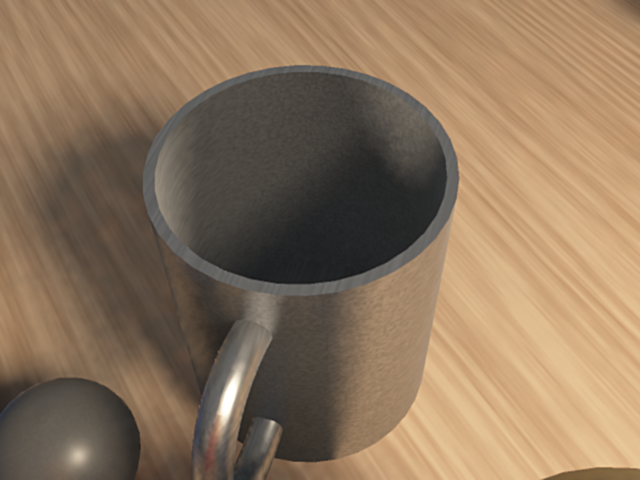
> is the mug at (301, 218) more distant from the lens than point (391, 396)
yep
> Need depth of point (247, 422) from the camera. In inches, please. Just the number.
9.0
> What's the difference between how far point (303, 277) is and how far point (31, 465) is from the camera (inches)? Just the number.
3.2
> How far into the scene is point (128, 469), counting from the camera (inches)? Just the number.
8.5
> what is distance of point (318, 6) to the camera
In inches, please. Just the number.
15.5
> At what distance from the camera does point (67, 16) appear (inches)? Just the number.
15.4
